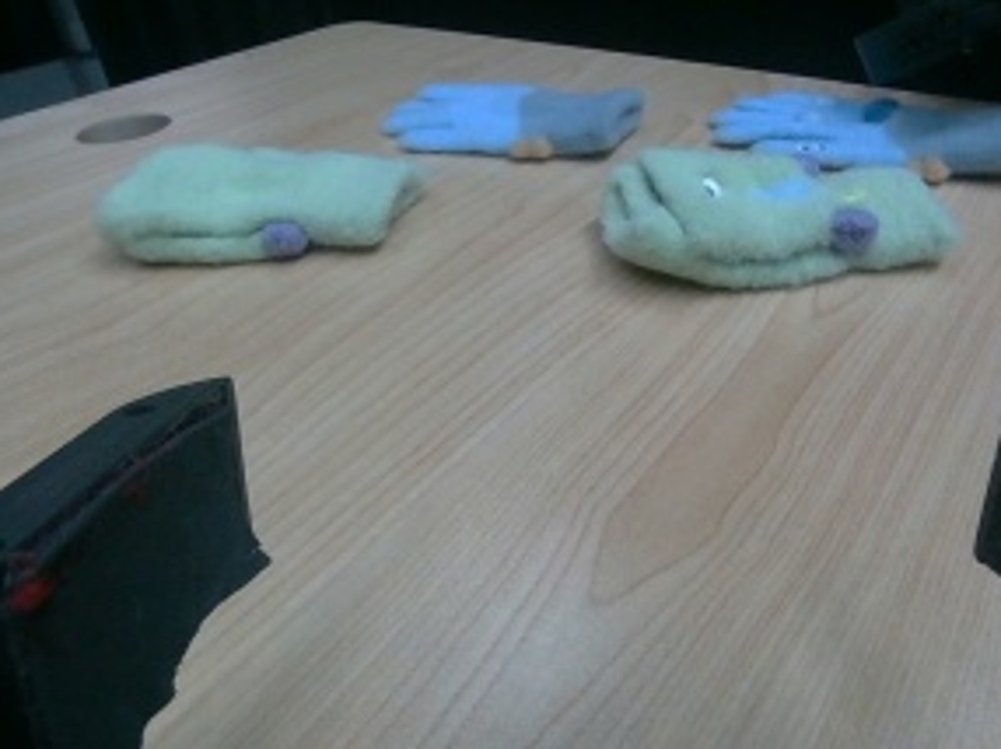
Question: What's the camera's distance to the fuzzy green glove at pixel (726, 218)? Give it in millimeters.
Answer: 242

